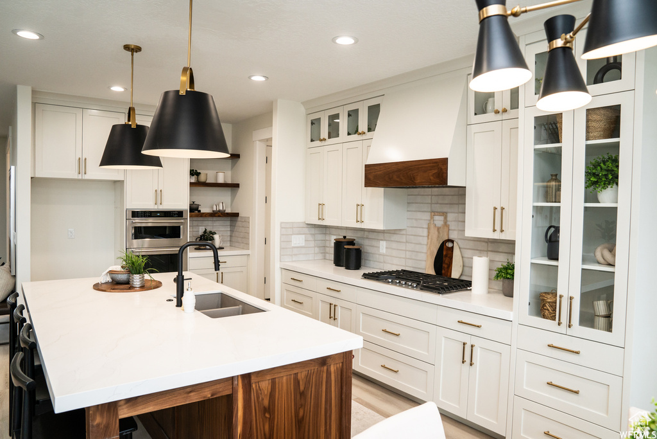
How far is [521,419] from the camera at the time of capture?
2.66 metres

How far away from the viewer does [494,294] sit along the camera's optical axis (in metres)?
3.19

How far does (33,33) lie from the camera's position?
9.54ft

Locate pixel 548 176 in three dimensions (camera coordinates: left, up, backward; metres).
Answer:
(-1.27, 0.25, -2.56)

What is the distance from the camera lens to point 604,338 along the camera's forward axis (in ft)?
7.54

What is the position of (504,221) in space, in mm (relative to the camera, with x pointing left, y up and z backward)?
(-1203, -13, -3035)

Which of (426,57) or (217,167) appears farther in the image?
(217,167)

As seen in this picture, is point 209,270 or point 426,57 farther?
point 209,270

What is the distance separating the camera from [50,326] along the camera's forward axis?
2.14 m

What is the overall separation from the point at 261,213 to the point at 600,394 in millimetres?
4120

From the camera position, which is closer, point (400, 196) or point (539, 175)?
point (539, 175)

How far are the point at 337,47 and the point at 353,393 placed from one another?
8.71 feet

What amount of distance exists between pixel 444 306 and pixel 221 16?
233 cm

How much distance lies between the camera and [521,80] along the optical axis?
976mm

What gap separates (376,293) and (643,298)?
5.92 ft

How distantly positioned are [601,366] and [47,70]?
4.50 metres

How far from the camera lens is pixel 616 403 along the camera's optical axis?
2266 mm

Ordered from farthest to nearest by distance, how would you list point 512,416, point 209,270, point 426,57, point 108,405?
point 209,270 > point 426,57 > point 512,416 > point 108,405

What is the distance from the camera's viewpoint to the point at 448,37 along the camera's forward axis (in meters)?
2.88

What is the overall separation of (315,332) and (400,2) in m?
1.79

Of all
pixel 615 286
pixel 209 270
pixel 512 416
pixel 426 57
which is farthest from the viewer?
pixel 209 270

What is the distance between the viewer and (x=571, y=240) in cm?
244

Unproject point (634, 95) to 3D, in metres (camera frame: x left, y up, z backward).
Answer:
(-1.51, 0.61, -2.20)
